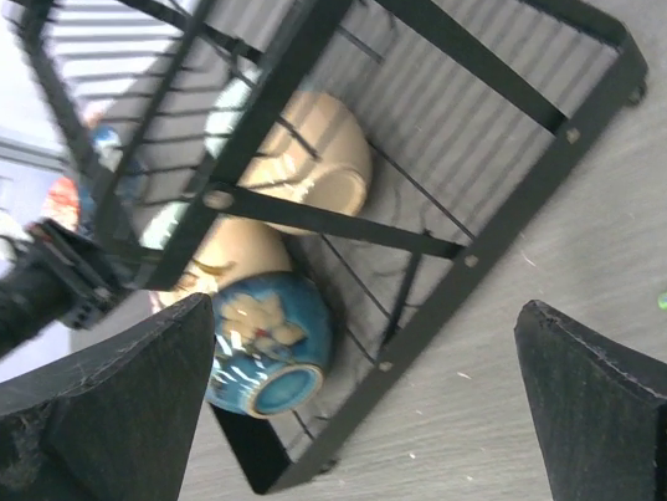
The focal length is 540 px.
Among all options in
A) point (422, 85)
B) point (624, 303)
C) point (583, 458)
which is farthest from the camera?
point (422, 85)

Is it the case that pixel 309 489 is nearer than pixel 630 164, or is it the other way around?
pixel 630 164

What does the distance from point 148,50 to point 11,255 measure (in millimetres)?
414

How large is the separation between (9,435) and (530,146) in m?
0.36

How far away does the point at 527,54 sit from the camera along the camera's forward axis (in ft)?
1.25

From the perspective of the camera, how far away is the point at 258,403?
1.327ft

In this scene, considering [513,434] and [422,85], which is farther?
[422,85]

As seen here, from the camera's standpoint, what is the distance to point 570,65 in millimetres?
358

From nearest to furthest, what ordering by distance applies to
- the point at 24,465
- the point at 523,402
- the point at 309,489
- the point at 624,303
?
the point at 24,465 < the point at 624,303 < the point at 523,402 < the point at 309,489

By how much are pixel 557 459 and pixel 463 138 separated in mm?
326

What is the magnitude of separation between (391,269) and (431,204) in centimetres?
6.3

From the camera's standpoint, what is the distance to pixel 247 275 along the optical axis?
0.41 metres

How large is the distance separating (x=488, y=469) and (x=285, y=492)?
0.21 metres

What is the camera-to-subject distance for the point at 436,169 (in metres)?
0.42

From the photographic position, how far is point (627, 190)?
32.2 centimetres

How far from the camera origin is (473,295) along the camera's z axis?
0.39m

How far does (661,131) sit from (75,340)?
81.0cm

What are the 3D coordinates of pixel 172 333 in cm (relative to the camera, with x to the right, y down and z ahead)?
(-3.6, 1.8, 12.2)

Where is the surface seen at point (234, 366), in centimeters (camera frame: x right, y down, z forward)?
(-6.9, 8.1, 38.6)

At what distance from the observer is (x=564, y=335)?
0.366ft

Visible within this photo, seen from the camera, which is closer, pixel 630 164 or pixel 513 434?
pixel 630 164

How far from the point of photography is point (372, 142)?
473 mm

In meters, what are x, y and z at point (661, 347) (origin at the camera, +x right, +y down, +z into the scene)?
(0.192, 0.057, 0.299)
